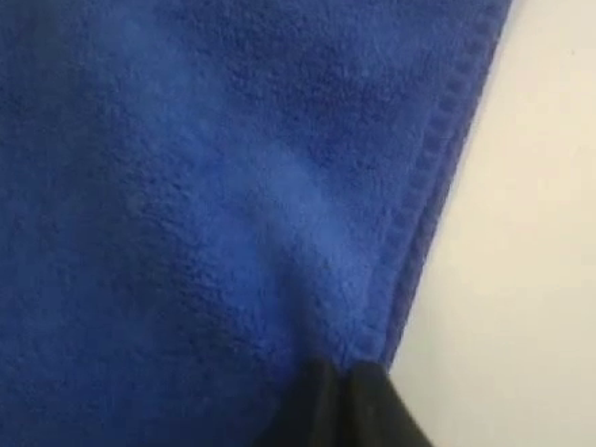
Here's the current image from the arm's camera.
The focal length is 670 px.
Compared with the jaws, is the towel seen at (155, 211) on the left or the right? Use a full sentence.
Relative to the end effector, the towel seen at (155, 211) falls on the left.
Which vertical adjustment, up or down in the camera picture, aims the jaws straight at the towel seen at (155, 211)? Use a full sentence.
The gripper, to aim squarely at the towel seen at (155, 211), must move in the image up.
